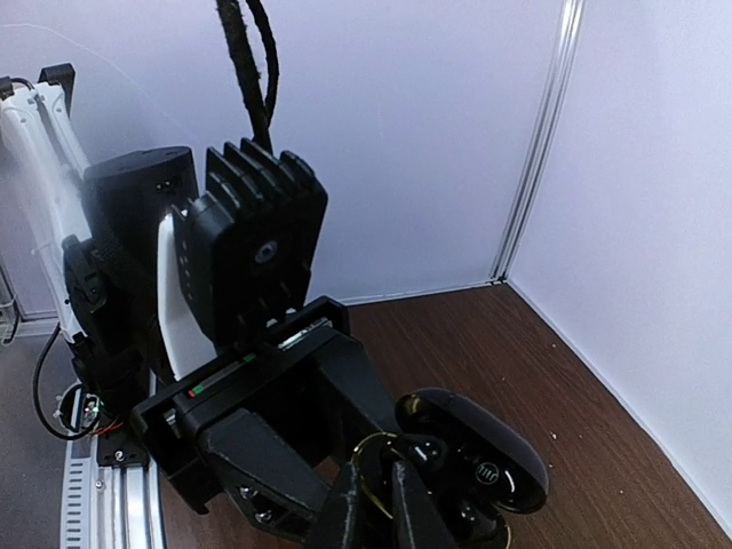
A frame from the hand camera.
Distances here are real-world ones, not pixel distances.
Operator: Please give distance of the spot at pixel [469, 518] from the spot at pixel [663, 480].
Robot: 60.1 cm
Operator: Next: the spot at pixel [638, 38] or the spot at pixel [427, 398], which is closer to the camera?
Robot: The spot at pixel [427, 398]
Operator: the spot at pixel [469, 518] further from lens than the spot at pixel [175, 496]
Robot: No
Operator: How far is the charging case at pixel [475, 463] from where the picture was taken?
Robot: 9.7 cm
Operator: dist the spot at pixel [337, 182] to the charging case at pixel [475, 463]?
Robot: 56.9 cm
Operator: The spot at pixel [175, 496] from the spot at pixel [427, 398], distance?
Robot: 40.2 cm
